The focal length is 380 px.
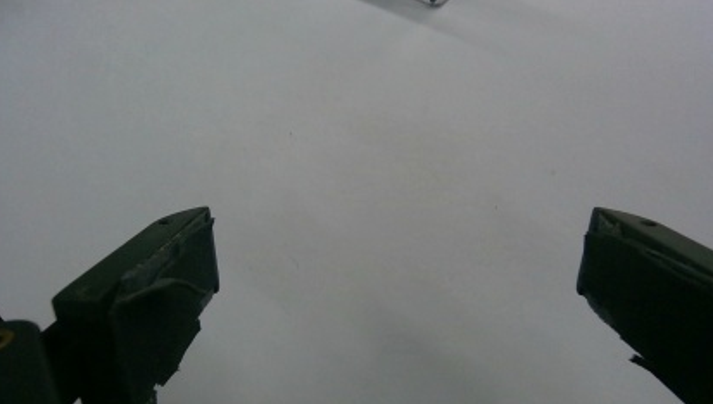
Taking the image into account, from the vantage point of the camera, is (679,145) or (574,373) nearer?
(574,373)

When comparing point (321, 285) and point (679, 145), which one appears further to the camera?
point (679, 145)

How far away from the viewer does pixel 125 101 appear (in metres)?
0.235

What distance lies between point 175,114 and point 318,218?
0.116m

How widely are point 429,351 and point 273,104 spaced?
0.163 metres

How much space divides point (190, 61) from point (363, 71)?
11.7cm

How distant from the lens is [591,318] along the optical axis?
15.9 cm

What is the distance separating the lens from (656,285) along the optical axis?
0.068 meters

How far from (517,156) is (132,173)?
21.1 centimetres

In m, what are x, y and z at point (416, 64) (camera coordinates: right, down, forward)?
(0.039, -0.089, 0.242)

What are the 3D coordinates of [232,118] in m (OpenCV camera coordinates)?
(-0.074, -0.050, 0.224)

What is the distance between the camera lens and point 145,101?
0.235 metres

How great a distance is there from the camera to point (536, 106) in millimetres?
221

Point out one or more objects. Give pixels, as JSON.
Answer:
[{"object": "organiser", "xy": [432, 0]}]

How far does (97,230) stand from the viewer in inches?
7.45

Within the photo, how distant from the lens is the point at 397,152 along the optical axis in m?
0.207

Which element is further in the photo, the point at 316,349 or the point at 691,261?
the point at 316,349

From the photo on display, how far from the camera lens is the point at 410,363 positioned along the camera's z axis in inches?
6.01
